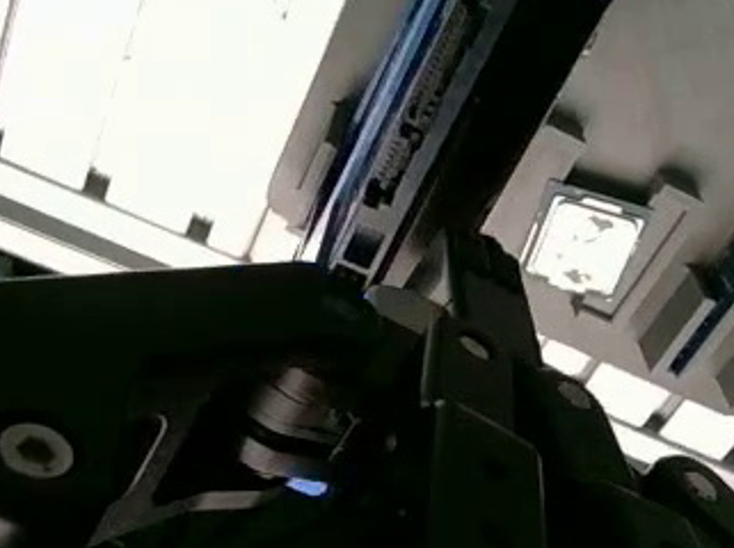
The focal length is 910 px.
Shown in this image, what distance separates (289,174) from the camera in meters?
0.323

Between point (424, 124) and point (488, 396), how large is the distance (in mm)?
61

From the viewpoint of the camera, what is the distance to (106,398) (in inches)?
3.24

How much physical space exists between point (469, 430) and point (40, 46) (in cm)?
26.5

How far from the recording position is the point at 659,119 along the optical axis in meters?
0.304

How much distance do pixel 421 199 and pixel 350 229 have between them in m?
0.014

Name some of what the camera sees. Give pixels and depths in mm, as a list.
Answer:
- disk [460,58]: 152 mm

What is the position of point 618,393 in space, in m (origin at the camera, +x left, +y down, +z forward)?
(-0.102, 0.049, 0.361)

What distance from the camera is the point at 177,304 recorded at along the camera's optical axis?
10.1 centimetres

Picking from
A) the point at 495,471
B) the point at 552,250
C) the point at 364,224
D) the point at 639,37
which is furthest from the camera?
the point at 552,250

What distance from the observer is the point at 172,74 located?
1.033ft

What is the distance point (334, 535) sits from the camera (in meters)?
0.086

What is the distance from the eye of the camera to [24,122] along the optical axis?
32.6 centimetres

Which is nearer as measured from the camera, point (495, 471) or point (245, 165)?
point (495, 471)

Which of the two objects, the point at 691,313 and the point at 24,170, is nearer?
the point at 691,313

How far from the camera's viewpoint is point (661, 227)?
31.2 centimetres

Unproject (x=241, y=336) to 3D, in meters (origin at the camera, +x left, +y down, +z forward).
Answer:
(0.014, 0.007, 0.101)

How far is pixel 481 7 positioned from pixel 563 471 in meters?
0.078
